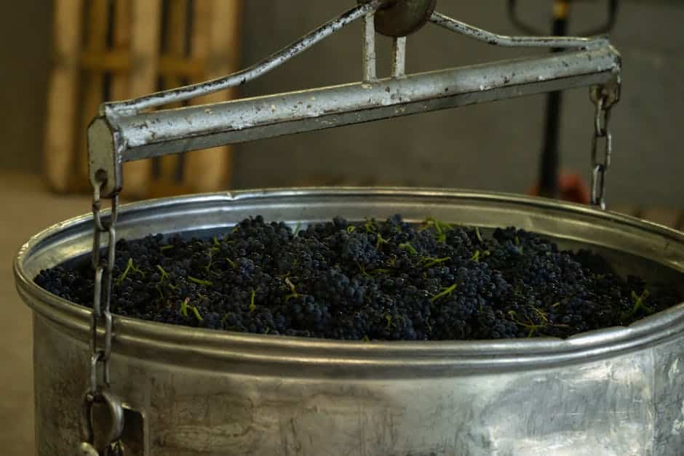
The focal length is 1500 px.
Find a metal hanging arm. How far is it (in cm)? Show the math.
Location: (516, 39)
Opposite edges: (430, 20), (607, 44)
Size in pixels = √((607 − 430)² + (44 − 20)²) = 179 px
Actual size ≈ 32.2 cm
Depth = focal length × actual size ÷ size in pixels = 1500 × 32.2 ÷ 179 = 269.8 cm
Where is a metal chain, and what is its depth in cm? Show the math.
Location: (607, 149)
Opposite edges: (599, 206), (603, 92)
Size in pixels = √((603 − 599)² + (206 − 92)²) = 114 px
Actual size ≈ 22.6 cm
Depth = focal length × actual size ÷ size in pixels = 1500 × 22.6 ÷ 114 = 297.4 cm
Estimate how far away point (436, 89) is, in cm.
254.9
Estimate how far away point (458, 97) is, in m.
2.61
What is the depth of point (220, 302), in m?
2.50
